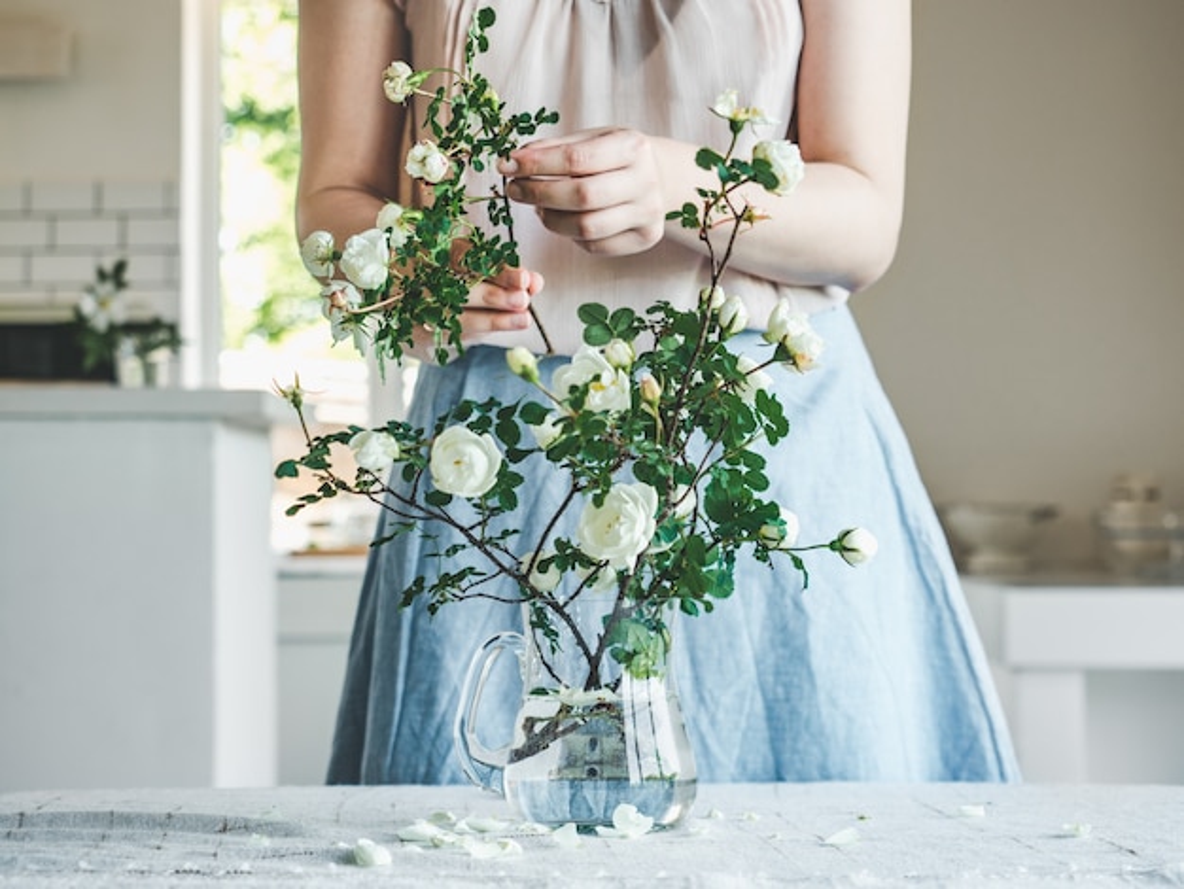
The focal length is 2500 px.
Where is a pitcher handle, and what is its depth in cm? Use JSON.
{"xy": [466, 714], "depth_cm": 148.8}
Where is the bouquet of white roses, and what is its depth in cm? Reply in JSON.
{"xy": [589, 418], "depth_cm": 137.2}
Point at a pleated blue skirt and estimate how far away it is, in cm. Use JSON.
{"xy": [753, 647], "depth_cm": 185.1}
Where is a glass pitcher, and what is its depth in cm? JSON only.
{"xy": [585, 719], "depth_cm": 142.4}
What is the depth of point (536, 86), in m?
1.90
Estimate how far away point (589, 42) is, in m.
1.89
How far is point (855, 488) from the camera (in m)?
1.91
